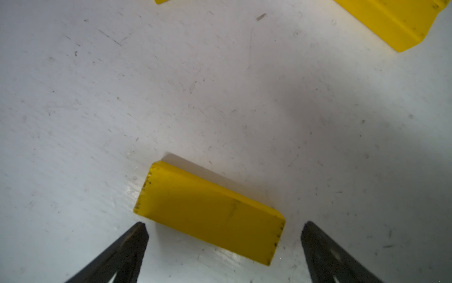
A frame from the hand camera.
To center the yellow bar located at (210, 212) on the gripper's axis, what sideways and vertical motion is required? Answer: 0.9 centimetres left and 0.9 centimetres up.
